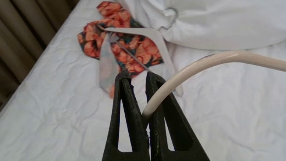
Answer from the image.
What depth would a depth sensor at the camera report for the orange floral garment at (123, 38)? 96cm.
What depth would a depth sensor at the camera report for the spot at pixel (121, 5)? 103cm.
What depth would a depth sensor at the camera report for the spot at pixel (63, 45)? 105cm.
